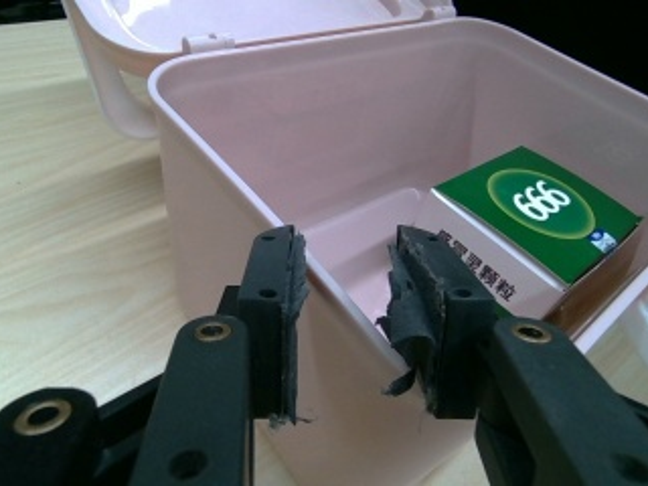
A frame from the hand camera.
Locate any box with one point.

(215, 203)

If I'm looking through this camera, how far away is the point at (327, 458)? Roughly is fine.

142 mm

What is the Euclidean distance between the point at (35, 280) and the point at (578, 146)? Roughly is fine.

306 mm

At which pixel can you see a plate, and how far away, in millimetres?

This photo doesn't show any plate.

